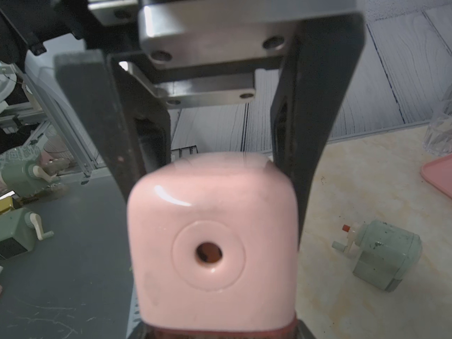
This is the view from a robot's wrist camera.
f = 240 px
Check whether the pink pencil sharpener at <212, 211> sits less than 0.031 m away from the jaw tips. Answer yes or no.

No

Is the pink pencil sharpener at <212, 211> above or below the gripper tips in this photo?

Above

